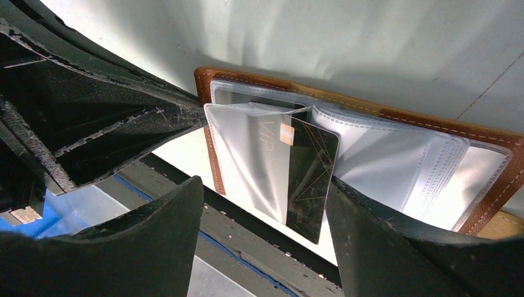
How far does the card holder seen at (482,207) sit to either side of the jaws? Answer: Maybe 10.2 cm to the right.
